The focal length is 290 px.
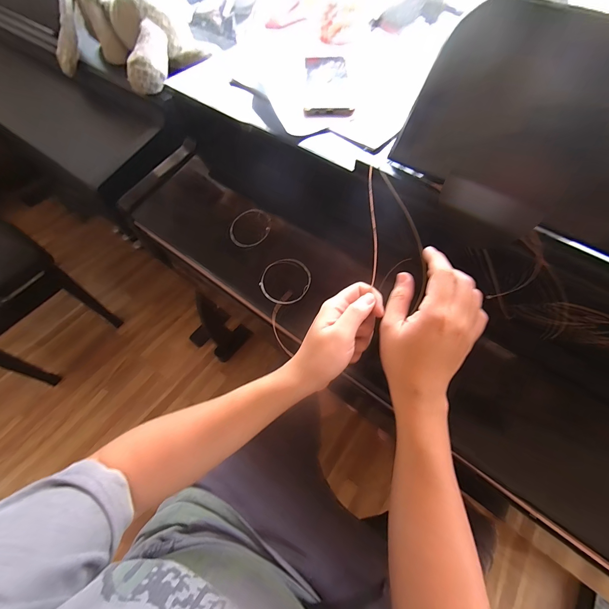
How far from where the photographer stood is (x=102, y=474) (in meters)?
0.274

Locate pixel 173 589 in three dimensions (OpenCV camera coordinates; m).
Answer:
(-0.104, 0.225, 0.233)

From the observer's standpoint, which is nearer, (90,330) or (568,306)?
(568,306)

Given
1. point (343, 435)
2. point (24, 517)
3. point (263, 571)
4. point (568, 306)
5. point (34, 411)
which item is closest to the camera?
point (24, 517)

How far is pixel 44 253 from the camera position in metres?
0.869

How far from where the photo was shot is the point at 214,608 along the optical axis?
0.235m

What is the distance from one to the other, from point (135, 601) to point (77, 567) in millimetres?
48

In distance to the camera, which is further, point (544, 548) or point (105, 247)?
point (105, 247)

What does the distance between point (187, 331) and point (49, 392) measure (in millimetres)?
527

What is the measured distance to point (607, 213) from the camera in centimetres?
62.5

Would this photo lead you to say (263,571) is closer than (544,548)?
Yes

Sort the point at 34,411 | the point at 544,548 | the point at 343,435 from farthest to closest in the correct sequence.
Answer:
the point at 34,411 → the point at 544,548 → the point at 343,435

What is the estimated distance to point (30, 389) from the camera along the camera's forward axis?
1116mm

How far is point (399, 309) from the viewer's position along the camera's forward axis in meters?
0.284

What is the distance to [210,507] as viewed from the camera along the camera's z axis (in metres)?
0.427

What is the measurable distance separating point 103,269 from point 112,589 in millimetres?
1560

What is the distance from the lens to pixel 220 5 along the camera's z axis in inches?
36.90

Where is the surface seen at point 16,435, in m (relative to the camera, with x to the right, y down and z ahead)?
(-0.987, 0.449, 1.008)

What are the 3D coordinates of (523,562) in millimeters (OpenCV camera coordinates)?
(658, 773, 884)

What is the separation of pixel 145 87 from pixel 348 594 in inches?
35.05

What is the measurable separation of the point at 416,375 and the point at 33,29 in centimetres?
159.0

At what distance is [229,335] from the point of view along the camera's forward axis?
119.7 cm

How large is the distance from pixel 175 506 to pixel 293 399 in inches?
11.75
